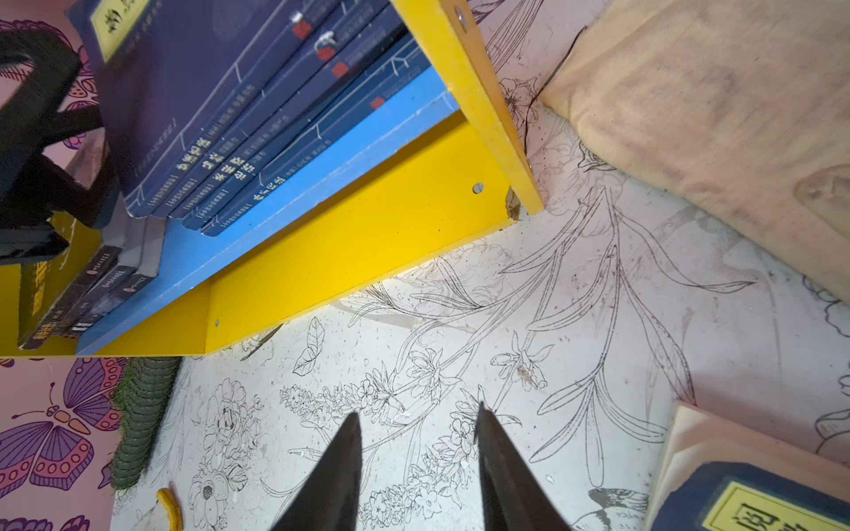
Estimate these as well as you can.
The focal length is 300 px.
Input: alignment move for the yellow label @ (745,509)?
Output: 13.9 centimetres right, 5.7 centimetres down
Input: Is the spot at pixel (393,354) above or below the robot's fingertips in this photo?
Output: Above
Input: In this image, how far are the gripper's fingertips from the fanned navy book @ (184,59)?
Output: Roughly 18.3 centimetres
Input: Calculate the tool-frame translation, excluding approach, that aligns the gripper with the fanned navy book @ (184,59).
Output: 10.8 centimetres left, 10.3 centimetres up
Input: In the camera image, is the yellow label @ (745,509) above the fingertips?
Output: No
